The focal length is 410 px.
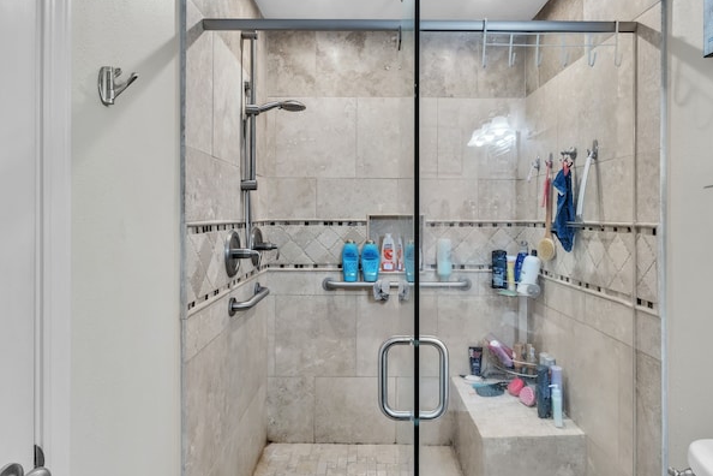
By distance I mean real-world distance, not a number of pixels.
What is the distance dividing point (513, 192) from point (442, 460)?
43.8 inches

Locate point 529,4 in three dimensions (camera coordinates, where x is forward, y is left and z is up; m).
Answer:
(1.80, -0.76, 1.02)

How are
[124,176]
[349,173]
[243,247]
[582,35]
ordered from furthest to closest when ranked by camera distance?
[349,173]
[243,247]
[582,35]
[124,176]

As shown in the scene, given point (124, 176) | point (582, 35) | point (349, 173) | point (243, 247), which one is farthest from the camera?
point (349, 173)

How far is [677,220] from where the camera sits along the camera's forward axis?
4.09ft

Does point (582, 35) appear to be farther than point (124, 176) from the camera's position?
Yes

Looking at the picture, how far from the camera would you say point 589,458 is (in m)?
1.52

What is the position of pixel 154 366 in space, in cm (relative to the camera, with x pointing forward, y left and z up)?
(117, 57, -36)

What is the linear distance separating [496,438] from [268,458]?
1288mm

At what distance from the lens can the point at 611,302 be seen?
147 cm

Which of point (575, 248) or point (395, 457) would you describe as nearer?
point (575, 248)

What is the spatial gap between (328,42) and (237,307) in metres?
1.57

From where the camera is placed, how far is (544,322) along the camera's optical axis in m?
1.71

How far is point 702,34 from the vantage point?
1147 mm

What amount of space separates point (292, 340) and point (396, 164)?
1185mm

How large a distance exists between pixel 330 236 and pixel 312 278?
0.88 feet

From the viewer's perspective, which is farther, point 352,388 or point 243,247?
point 352,388

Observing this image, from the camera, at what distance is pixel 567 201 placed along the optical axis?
1.63 meters

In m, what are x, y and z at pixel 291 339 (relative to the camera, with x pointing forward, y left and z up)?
(2.41, 0.38, -0.59)

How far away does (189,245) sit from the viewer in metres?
1.35

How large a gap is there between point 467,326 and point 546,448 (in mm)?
541

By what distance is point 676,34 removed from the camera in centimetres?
125

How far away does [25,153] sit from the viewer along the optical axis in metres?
0.73
